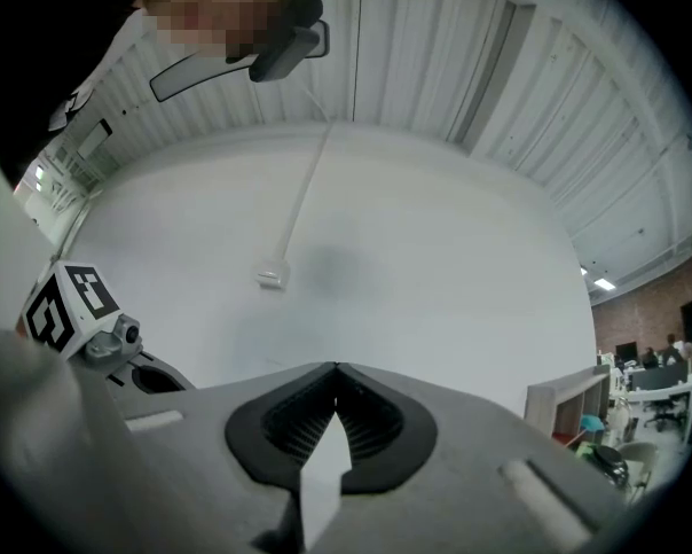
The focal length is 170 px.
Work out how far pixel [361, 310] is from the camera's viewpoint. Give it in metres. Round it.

That's 0.51m.

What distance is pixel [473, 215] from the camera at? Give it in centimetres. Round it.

The depth is 69cm.

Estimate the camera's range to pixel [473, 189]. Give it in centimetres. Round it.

About 77cm.

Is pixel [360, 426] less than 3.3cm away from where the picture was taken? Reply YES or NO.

NO

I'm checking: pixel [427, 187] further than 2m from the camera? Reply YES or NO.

NO

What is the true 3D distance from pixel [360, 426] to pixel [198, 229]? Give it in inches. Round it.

Somewhere around 34in.

